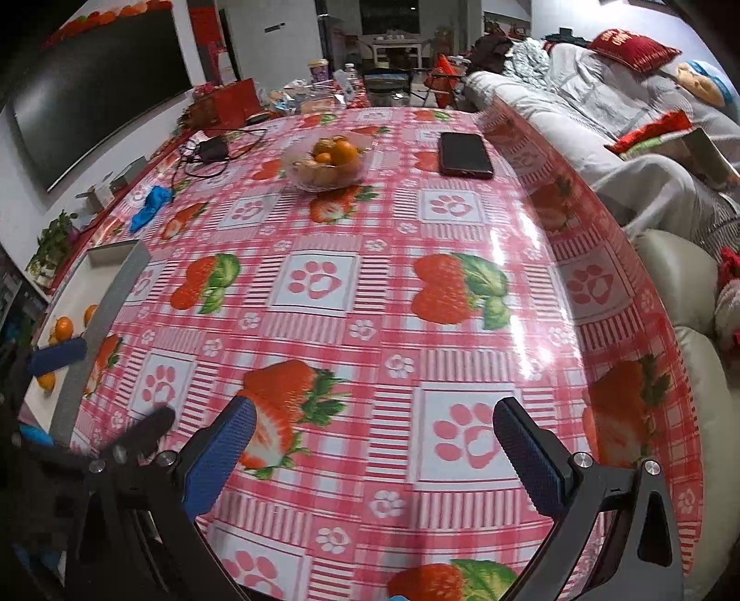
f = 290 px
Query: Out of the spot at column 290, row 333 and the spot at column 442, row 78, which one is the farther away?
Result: spot at column 442, row 78
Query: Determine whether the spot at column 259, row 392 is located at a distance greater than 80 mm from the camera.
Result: Yes
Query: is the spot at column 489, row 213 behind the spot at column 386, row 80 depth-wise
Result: No
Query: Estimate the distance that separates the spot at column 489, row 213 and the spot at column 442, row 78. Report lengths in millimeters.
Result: 2298
